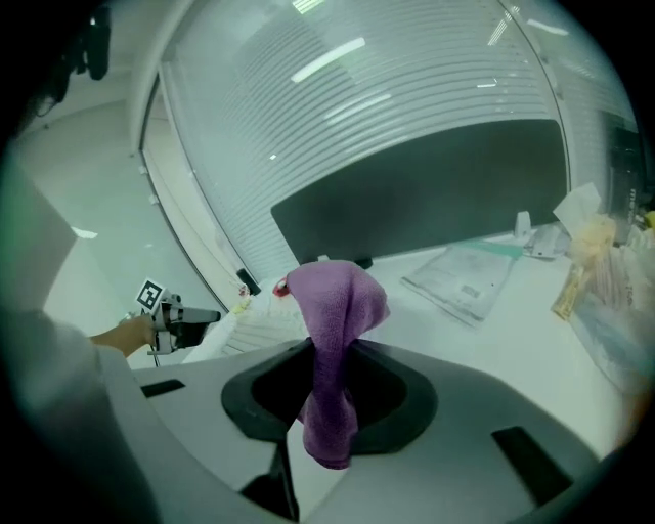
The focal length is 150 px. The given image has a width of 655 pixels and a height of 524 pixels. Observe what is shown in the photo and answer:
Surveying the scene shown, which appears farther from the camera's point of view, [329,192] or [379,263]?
[379,263]

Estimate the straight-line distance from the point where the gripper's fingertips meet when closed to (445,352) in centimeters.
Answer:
17.3

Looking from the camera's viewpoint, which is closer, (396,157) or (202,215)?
(396,157)

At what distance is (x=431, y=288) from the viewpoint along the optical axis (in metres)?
0.24

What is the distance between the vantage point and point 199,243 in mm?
1498

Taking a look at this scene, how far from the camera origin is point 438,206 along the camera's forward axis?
0.28 meters

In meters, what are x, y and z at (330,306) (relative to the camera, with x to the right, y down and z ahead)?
(0.001, 0.030, 0.102)

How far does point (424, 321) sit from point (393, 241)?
8.65 inches

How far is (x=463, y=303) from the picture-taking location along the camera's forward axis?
187 mm

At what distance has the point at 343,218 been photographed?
385 mm

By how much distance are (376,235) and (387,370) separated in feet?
1.16

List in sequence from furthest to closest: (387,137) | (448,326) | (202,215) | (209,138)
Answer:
(202,215) > (209,138) > (387,137) > (448,326)

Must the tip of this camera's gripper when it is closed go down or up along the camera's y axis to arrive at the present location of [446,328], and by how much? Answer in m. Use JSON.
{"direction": "down", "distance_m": 0.041}

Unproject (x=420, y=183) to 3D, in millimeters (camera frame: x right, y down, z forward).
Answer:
(191, -163, 276)

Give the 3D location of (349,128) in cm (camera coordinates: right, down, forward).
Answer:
(5.1, -33.1, 31.3)

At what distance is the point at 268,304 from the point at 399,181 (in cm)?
50.2

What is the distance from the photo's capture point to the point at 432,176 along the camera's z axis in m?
0.26

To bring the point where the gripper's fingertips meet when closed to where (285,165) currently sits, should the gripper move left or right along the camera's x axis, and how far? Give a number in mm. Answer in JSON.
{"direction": "left", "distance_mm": 129}

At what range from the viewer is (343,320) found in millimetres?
99

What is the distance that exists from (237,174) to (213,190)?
20.3cm

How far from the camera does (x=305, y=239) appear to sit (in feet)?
1.53

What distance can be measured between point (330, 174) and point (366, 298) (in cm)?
32.5

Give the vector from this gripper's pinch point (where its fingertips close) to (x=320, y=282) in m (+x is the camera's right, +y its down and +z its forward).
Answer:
(0.001, -0.037, 0.005)

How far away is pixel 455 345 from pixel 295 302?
37.1cm

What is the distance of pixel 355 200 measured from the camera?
348mm

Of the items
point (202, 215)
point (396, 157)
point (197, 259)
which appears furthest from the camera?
point (202, 215)

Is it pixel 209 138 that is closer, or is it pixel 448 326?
pixel 448 326
